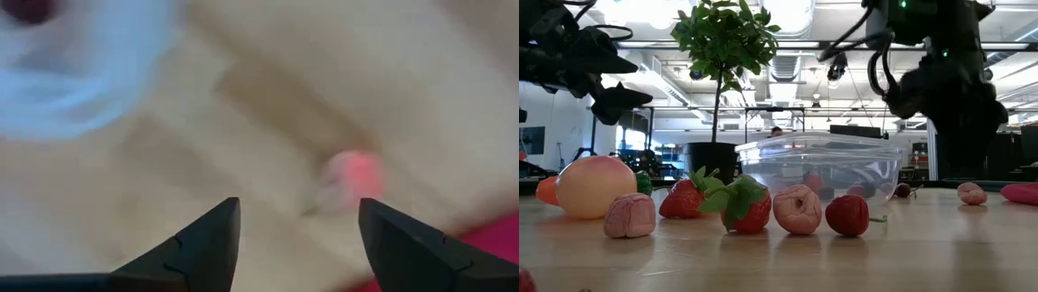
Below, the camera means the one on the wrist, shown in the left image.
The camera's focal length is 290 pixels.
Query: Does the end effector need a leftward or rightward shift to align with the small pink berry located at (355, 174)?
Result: right
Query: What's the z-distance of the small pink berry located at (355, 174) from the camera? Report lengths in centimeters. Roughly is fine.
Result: ~14 centimeters
